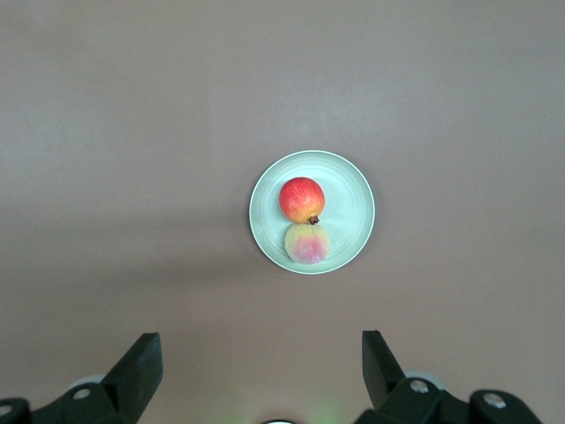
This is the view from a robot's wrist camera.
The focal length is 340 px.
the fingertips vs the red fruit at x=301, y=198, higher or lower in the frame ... lower
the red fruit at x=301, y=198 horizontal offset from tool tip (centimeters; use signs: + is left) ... -4.2
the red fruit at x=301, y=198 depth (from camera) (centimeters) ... 55.5
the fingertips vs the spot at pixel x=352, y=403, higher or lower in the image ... higher
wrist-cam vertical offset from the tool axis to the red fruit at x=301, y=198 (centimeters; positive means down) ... -3.8
